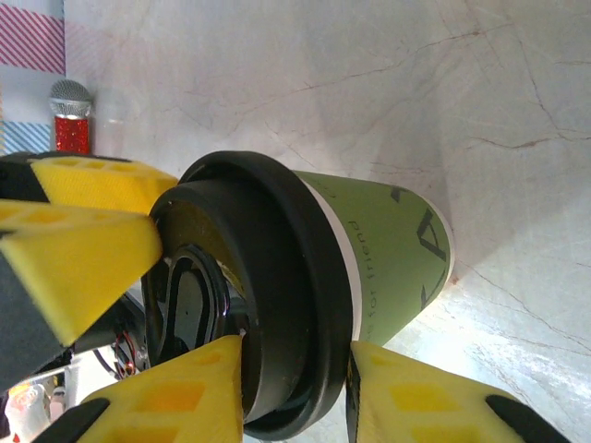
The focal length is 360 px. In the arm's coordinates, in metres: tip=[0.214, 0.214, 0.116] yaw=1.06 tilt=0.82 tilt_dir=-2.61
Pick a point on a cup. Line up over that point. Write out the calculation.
Cup: pixel (388, 258)
Spot straight below the gripper: (297, 359)
Gap right in the image: about 0.004 m
Gap up in the image: about 0.021 m
Image right, in the arm's axes = (cos(yaw), sin(yaw)) = (cos(1.06), sin(1.06)) = (0.489, 0.872)
Image up, in the arm's axes = (-sin(yaw), cos(yaw)) = (-0.872, 0.489)
Move = gap right * image right + gap up * image up = 0.004 * (0.489, 0.872) + 0.021 * (-0.872, 0.489) = (-0.016, 0.014) m
Target = tip + move = (0.214, 0.214) + (-0.016, 0.014) = (0.198, 0.228) m
Length of the move = sqrt((-0.016)^2 + 0.014^2) = 0.021 m
Lined up before the move (within 0.02 m)? 0.021 >= 0.02, so no
